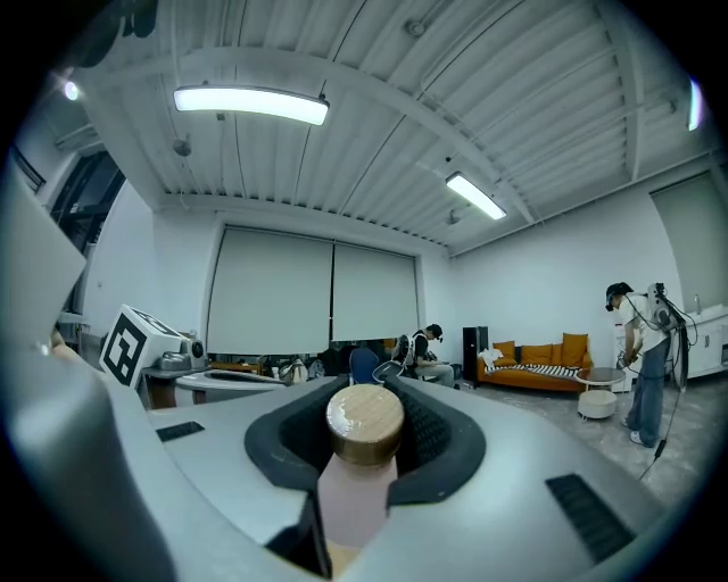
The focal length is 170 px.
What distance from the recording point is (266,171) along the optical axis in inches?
65.14

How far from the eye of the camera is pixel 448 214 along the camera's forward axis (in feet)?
8.673

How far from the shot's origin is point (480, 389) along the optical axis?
90.61 inches

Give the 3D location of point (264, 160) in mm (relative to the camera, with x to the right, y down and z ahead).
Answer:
(-1174, -1458, 1501)

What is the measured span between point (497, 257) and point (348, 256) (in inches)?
115.52

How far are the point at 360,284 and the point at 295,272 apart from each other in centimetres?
109.8

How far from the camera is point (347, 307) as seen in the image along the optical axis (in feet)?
9.121

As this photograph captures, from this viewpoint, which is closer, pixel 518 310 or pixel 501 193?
pixel 501 193

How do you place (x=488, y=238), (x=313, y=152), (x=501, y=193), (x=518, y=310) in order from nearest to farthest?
1. (x=313, y=152)
2. (x=501, y=193)
3. (x=518, y=310)
4. (x=488, y=238)

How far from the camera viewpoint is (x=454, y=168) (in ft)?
5.561

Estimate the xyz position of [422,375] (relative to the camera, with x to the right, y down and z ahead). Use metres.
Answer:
(0.779, 1.238, 2.232)

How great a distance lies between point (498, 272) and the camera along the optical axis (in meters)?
2.888

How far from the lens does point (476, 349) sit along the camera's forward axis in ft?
8.754

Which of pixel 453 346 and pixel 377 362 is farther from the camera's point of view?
pixel 453 346

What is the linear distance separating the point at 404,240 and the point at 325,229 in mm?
1560

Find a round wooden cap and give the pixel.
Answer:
(364, 420)

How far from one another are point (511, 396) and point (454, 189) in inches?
114.03

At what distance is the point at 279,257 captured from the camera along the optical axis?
2443 millimetres
